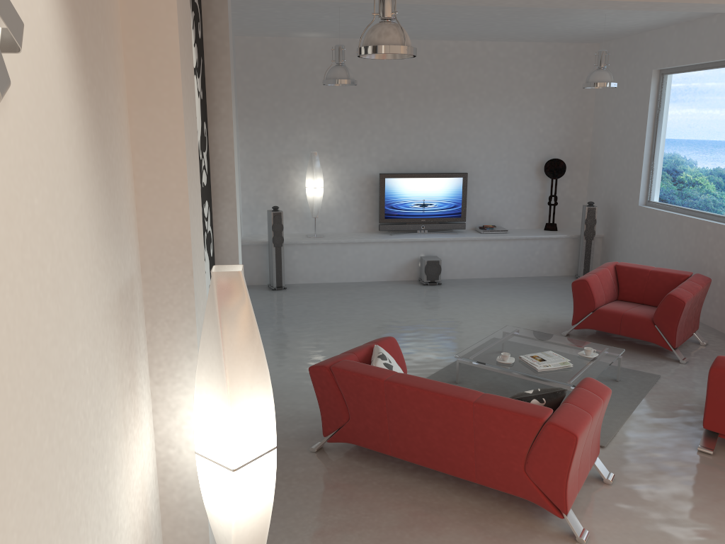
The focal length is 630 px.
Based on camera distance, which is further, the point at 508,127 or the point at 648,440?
the point at 508,127

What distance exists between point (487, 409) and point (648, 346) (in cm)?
386

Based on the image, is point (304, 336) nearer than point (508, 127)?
Yes

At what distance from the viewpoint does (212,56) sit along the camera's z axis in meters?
4.94

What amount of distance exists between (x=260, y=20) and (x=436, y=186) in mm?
3543

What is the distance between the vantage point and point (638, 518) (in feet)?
12.3

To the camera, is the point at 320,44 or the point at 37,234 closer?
the point at 37,234

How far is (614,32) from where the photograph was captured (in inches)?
332

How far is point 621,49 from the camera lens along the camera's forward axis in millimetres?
9016

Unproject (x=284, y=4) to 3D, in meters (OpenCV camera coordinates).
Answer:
(-0.81, -2.79, 6.55)

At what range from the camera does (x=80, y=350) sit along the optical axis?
1706mm

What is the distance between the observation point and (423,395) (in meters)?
3.78

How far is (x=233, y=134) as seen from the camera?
5.09 metres

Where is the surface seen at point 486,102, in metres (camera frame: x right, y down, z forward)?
(1.89, -2.59, 9.60)

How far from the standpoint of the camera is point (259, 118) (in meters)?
9.22

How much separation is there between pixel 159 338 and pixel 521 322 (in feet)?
18.4

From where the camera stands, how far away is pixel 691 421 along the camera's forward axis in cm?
498

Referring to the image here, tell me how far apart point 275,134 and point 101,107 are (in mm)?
7491

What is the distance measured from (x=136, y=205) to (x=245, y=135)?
7101 mm

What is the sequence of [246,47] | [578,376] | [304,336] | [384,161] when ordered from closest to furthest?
[578,376] < [304,336] < [246,47] < [384,161]

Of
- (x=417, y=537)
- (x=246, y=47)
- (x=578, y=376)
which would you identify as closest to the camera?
(x=417, y=537)

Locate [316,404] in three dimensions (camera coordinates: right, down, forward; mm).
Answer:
(-384, 1110, 5277)

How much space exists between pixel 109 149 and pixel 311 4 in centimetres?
509
